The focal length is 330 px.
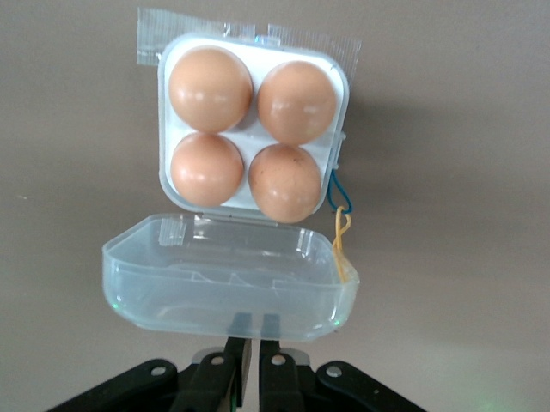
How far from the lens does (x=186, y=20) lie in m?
0.19

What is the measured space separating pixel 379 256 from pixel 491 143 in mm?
118

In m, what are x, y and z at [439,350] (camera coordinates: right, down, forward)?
(0.167, 0.146, 0.341)

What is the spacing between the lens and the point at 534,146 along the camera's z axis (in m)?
0.24

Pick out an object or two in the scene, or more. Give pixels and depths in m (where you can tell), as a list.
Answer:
- rubber band [341, 232]
- orange-brown egg [210, 89]: 0.163 m
- white tray [252, 130]: 0.192 m

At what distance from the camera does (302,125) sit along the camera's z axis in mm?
172

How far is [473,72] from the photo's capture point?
0.694 ft

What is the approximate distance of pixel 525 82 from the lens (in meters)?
0.22

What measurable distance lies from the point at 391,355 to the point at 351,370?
26.7 cm

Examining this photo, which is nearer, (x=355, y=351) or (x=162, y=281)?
(x=162, y=281)

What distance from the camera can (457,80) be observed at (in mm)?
213

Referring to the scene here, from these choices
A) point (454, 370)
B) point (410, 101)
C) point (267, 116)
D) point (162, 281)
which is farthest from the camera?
point (454, 370)

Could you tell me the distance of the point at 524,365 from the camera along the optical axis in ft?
1.18

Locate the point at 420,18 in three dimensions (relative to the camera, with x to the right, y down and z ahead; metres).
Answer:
(0.085, -0.113, 0.195)

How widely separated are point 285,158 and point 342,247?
0.11 meters

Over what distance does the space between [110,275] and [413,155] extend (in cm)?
20.5

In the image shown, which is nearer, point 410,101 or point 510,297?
point 410,101

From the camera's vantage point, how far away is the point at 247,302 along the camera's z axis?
0.14 m
